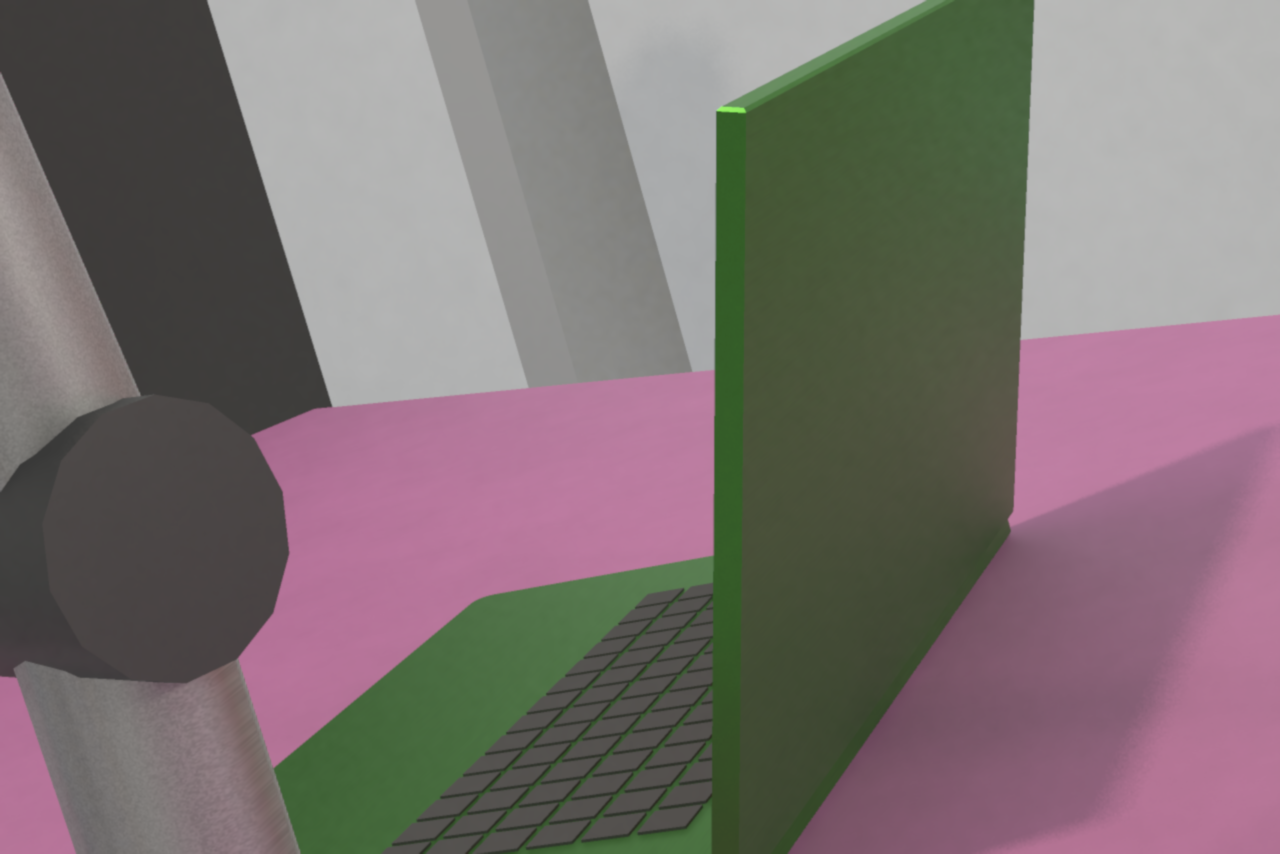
How far away does the spot at pixel <1025, 442> sit from the point where this was shot? Roughly is fine. -> 1.19 m.
Which one's further back, the spot at pixel <929, 475> or the laptop at <808, 496>? -> The spot at pixel <929, 475>.
What's the z-distance of the spot at pixel <145, 556> from the camera? Roughly is fine. -> 0.64 m.
How far does the spot at pixel <16, 745> lie from the point of view of this shot? Roughly is fine. -> 1.17 m.
What distance separates the spot at pixel <842, 617> from the camera? Roughly is fine. -> 0.81 m.
Could you check which is nearer to the camera, the spot at pixel <365, 336> or the spot at pixel <45, 794>? -> The spot at pixel <45, 794>.
